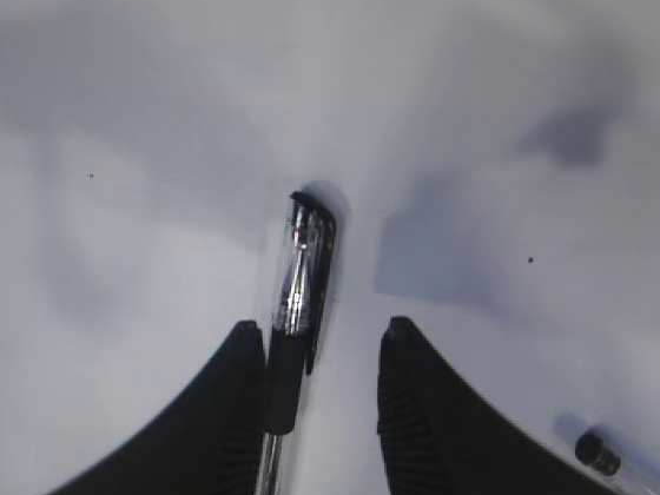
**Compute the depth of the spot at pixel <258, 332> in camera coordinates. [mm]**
Depth: 111 millimetres.

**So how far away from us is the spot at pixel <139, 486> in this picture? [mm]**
Somewhere near 66 millimetres.

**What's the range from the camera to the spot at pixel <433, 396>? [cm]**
That's 8.8 centimetres.

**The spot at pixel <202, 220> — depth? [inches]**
The camera is 6.3 inches from the spot at pixel <202, 220>.

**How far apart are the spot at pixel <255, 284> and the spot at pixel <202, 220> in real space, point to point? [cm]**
Roughly 2.3 centimetres.

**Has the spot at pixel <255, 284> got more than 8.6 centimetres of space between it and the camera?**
yes

